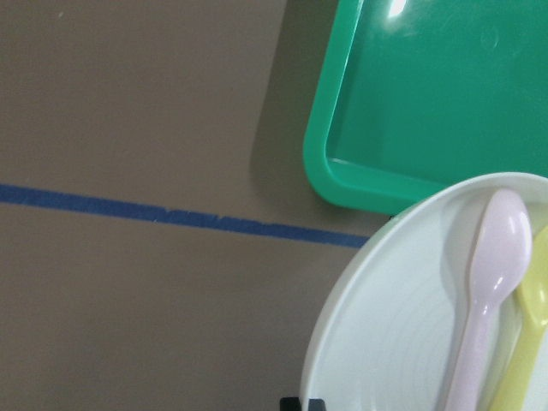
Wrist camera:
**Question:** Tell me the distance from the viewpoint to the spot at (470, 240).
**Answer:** Approximately 17.6 cm.

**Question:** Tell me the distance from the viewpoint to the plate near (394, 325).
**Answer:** Approximately 16.8 cm.

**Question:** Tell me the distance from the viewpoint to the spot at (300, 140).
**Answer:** Approximately 26.2 cm.

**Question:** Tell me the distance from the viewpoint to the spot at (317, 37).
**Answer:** Approximately 24.8 cm.

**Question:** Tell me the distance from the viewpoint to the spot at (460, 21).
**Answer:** Approximately 27.7 cm.

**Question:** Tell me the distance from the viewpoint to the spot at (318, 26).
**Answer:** Approximately 24.6 cm.

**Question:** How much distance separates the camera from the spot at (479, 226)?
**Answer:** Approximately 17.4 cm.

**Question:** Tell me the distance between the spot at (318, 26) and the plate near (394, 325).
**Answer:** Approximately 18.1 cm.

